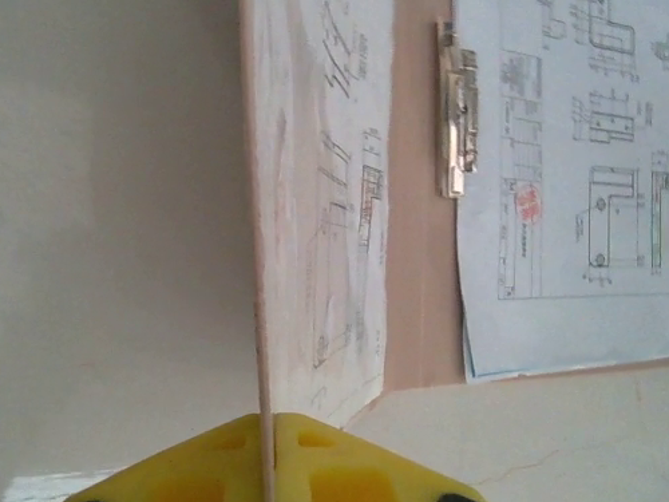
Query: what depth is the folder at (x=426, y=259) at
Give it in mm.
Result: About 285 mm.
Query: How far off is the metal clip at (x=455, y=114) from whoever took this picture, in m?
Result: About 0.289 m.
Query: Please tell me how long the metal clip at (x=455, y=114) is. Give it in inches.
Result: About 3.6 in.
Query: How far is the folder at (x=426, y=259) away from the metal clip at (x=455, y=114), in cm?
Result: About 8.2 cm.
